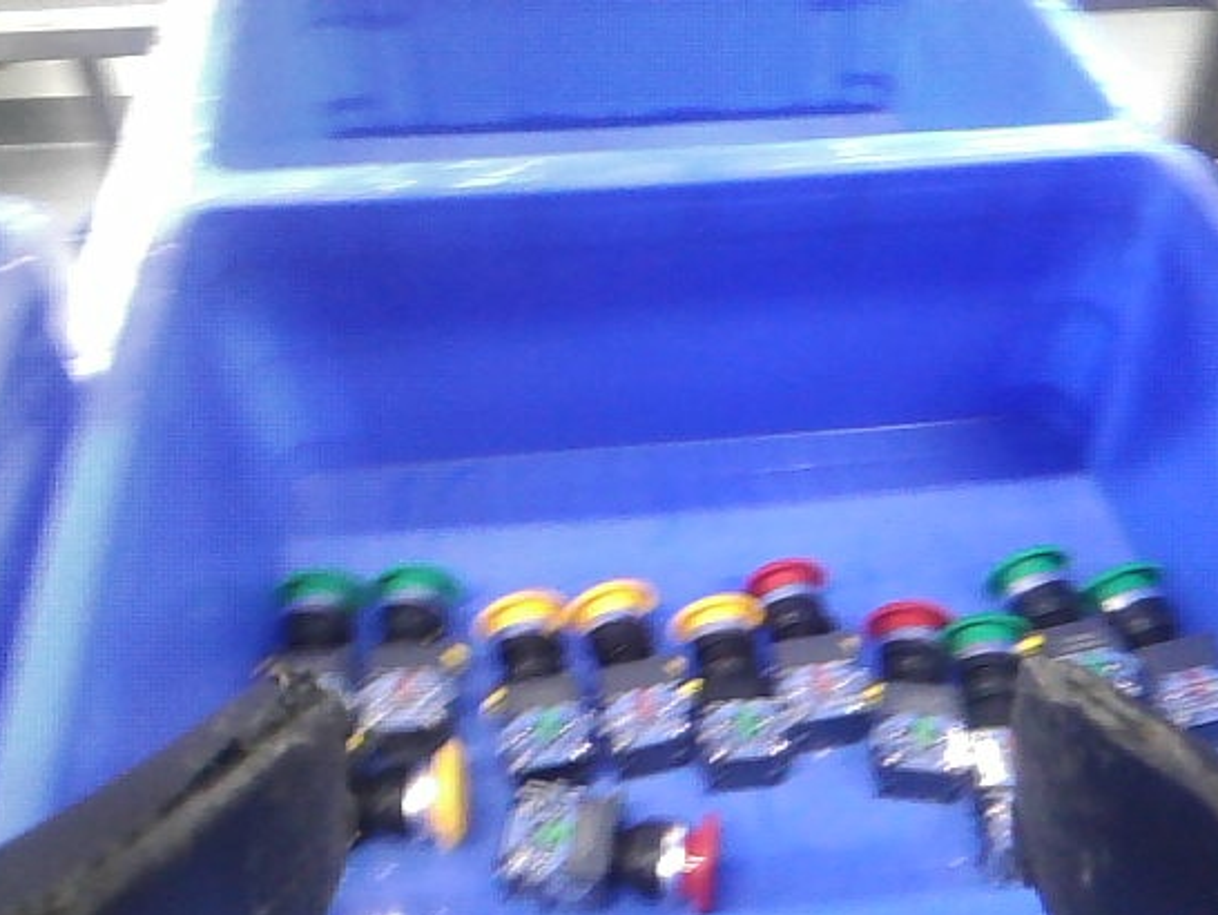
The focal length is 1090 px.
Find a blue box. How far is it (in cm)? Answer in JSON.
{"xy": [313, 83], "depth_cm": 68.9}
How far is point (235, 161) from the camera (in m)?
0.495
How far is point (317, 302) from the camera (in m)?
0.467
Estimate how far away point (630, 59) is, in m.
0.744
